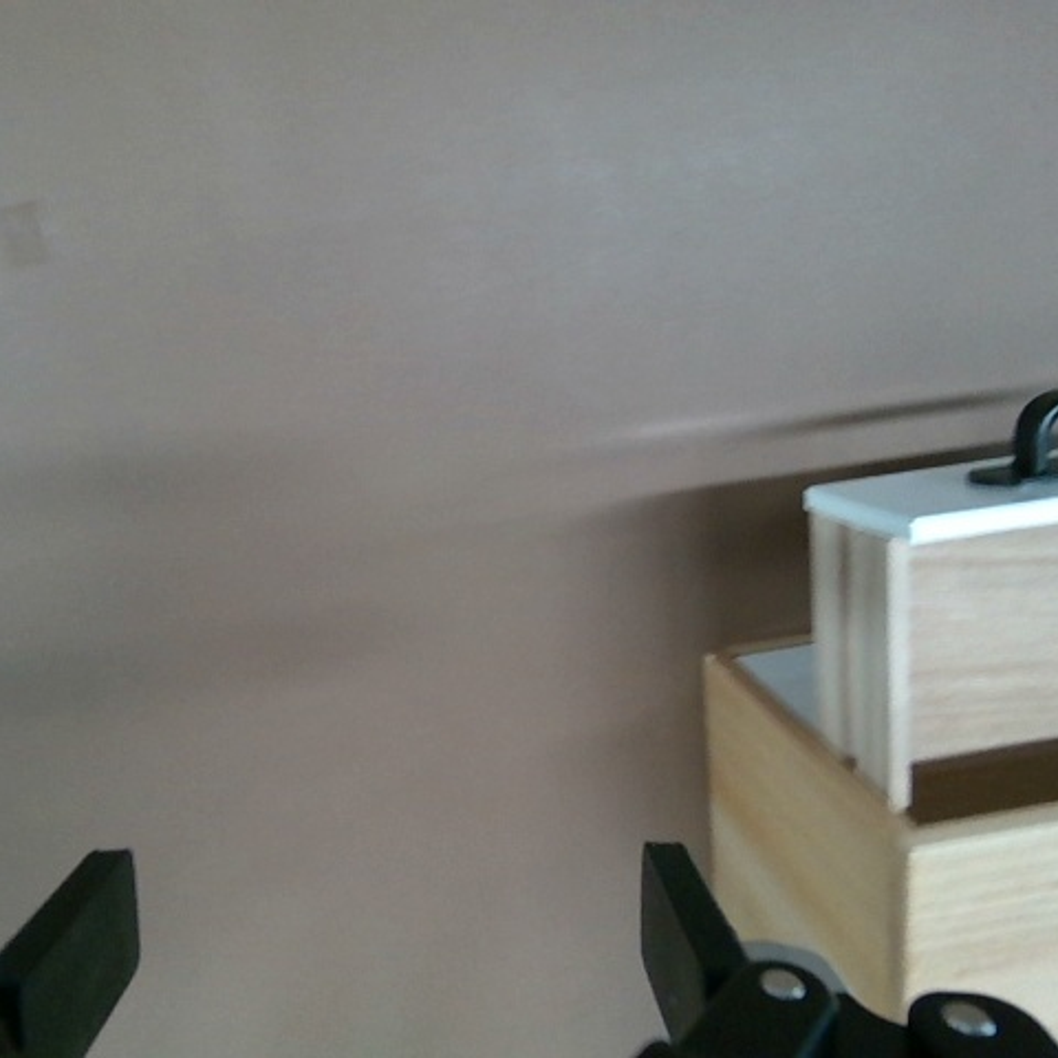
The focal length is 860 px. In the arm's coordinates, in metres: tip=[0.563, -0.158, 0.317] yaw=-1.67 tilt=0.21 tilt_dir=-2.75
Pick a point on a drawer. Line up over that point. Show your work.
Drawer: at (1026, 640)
Going straight down, the gripper lands at: (371, 499)
Gap right in the picture ≈ 0.311 m
Gap up in the picture ≈ -0.056 m
Picture right, in the arm's axes = (cos(yaw), sin(yaw)) = (cos(-1.67), sin(-1.67)) = (-0.099, -0.995)
Picture up, in the arm's axes = (-sin(yaw), cos(yaw)) = (0.995, -0.099)
Move = gap right * picture right + gap up * picture up = 0.311 * (-0.099, -0.995) + (-0.056) * (0.995, -0.099) = (-0.087, -0.304) m
New position = tip + move = (0.563, -0.158) + (-0.087, -0.304) = (0.476, -0.462) m
Distance to move = sqrt((-0.087)^2 + (-0.304)^2) = 0.316 m
Lined up to begin with (within 0.02 m)? 0.316 >= 0.02, so no
